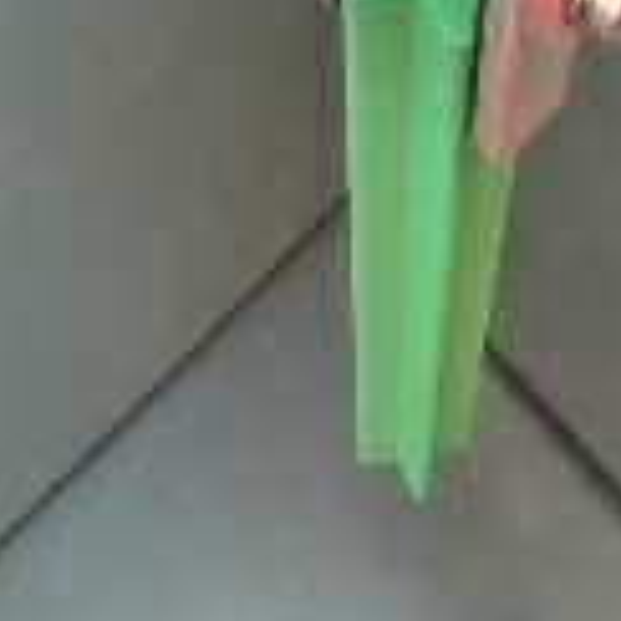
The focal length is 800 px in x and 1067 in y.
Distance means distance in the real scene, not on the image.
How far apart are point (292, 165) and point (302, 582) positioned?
6.27 inches

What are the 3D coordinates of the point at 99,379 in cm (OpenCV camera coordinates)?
(-10.0, 2.4, 39.8)

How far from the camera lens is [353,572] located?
375 millimetres

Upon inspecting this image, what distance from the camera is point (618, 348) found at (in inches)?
14.16

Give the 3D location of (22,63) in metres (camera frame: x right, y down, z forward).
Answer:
(-0.129, -0.084, 0.365)

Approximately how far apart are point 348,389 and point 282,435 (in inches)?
1.46

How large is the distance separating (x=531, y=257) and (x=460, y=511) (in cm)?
9.7

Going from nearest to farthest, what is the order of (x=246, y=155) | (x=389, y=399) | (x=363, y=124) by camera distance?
1. (x=363, y=124)
2. (x=389, y=399)
3. (x=246, y=155)

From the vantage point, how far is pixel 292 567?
14.89 inches

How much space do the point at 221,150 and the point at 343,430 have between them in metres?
0.123

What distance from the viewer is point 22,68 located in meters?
0.365

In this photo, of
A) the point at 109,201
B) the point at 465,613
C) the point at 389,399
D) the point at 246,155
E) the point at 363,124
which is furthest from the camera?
the point at 246,155

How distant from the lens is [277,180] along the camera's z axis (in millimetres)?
424

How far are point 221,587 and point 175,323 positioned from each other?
0.099 m

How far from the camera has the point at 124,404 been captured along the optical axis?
1.329 feet

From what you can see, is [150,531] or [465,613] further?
[150,531]

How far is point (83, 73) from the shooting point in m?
0.376

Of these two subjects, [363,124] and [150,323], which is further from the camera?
[150,323]

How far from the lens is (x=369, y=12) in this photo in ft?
0.459

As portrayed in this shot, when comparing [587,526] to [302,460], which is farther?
[302,460]

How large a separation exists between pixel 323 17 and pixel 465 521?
0.684ft

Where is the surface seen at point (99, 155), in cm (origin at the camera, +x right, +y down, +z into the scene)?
(-9.9, -5.6, 38.4)

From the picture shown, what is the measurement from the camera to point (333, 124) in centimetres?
43.4
